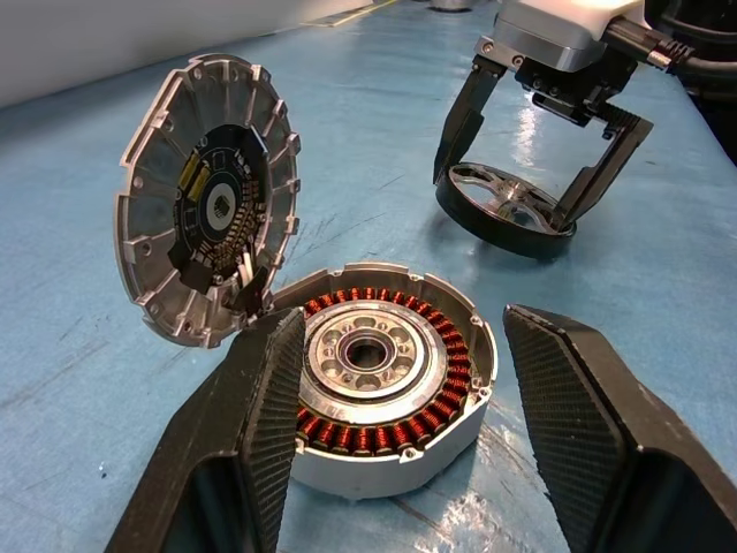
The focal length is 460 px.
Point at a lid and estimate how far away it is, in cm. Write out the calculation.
Location: (205, 221)
Edges: (202, 346), (211, 54)
Span in the image = √((211 − 202)² + (346 − 54)²) = 292 px
Physical span ≈ 7.7 cm
Depth = focal length × physical span / span in the image = 460 × 7.7 / 292 = 12.1 cm
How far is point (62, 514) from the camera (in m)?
0.133
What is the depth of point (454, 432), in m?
0.124
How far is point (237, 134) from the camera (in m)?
0.131
